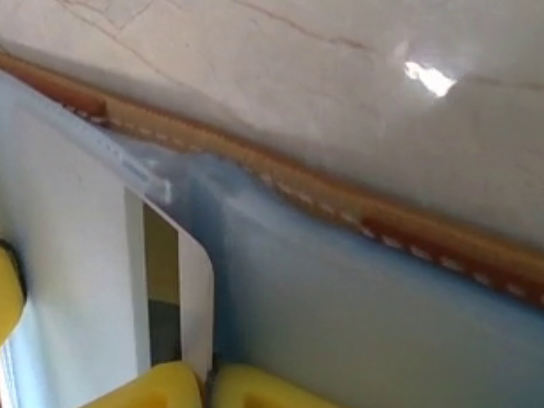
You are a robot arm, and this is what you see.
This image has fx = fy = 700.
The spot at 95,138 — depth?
The depth is 3.9 inches.
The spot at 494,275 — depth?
The depth is 2.8 inches.
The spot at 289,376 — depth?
The depth is 3.6 inches.
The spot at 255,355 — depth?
The depth is 3.7 inches.
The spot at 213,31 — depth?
The depth is 3.2 inches.
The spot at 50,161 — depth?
The depth is 4.3 inches.
